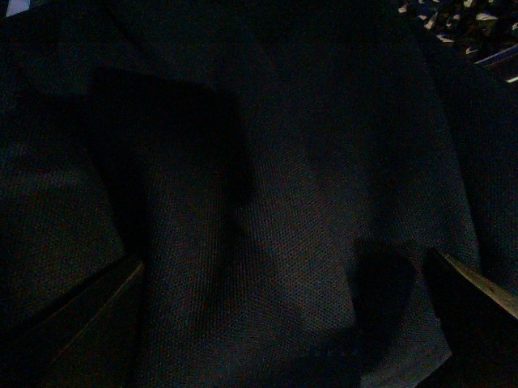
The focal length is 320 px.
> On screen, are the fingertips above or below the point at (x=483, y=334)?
above
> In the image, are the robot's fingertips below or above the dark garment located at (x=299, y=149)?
below
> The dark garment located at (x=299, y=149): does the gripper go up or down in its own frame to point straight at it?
up
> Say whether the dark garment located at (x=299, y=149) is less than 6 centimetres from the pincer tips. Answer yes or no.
yes
